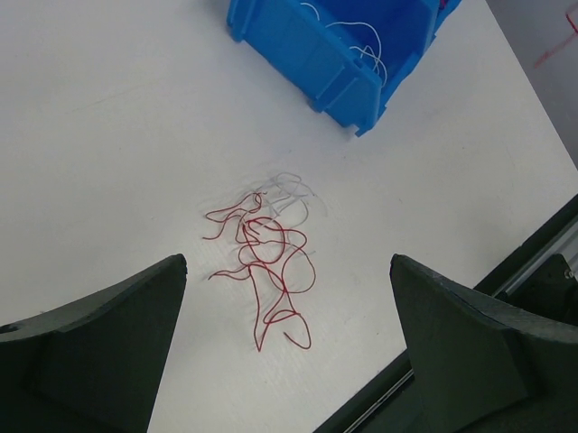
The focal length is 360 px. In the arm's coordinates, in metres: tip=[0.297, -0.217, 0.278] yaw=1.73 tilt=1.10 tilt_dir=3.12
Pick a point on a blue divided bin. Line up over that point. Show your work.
Blue divided bin: at (326, 56)
Where the gripper would land: (209, 279)
Error right in the picture ≈ 0.103 m
Error up in the picture ≈ 0.240 m
Picture right, in the arm's axes = (cos(yaw), sin(yaw)) = (cos(1.73), sin(1.73)) = (-0.159, 0.987)
Picture up, in the arm's axes = (-sin(yaw), cos(yaw)) = (-0.987, -0.159)
Move = error right × picture right + error up × picture up = 0.103 × (-0.159, 0.987) + 0.240 × (-0.987, -0.159) = (-0.253, 0.064) m
New position = tip + move = (0.297, -0.217) + (-0.253, 0.064) = (0.044, -0.153) m
Length of the move = √((-0.253)² + 0.064²) = 0.261 m
Lined up before the move (within 0.02 m)? 0.261 ≥ 0.02, so no
